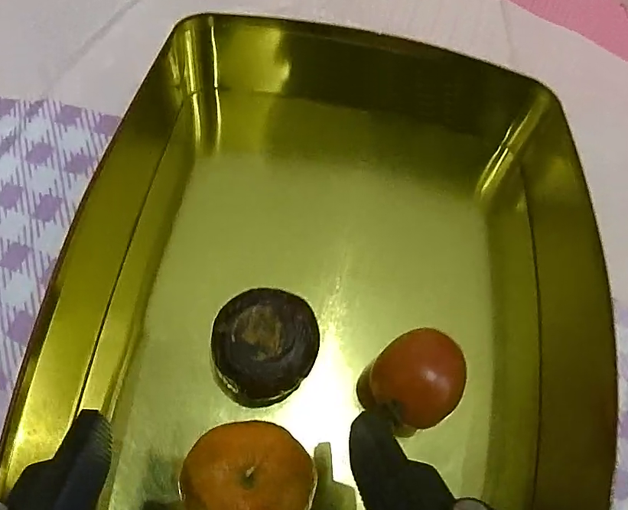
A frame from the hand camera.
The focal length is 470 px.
Between the gold metal tray at (x=571, y=207) and the dark round fruit at (x=265, y=337), the lens is nearest to the dark round fruit.
The Euclidean distance from the spot at (x=393, y=332) to the gold metal tray at (x=571, y=207) measures 9.0 cm.
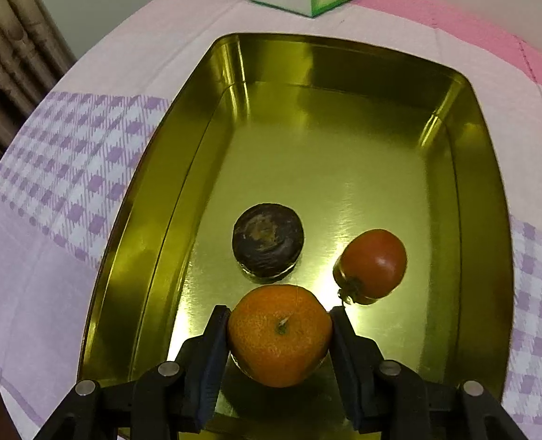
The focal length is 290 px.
Between the dark brown fruit at (x=268, y=241) and the orange mandarin at (x=280, y=336), the lens is nearest to the orange mandarin.
The Euclidean distance from the red tomato at (x=374, y=265) to the gold tray at (x=484, y=221) measures 7.0 cm.
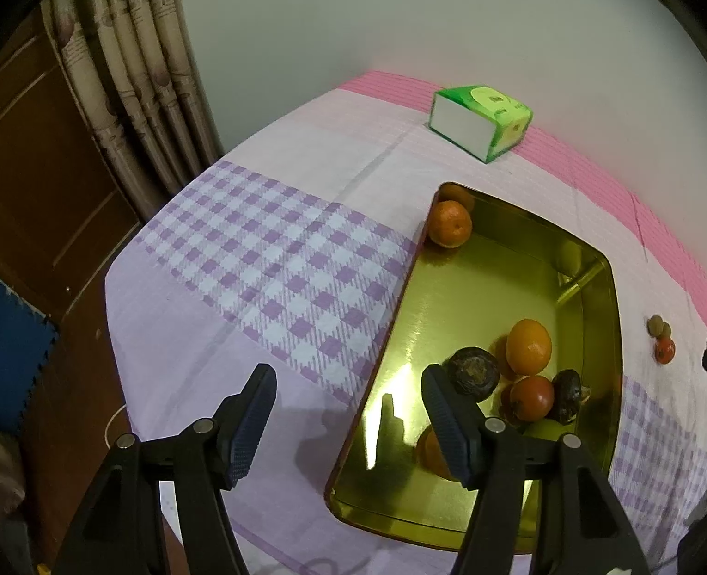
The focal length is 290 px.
Between the spot at (x=235, y=443) and the green box at (x=483, y=120), the lens is nearest to the spot at (x=235, y=443).
The Euclidean distance from the red fruit at (x=531, y=398) to the gold tray at (x=466, y=282) measures 10.3 cm.
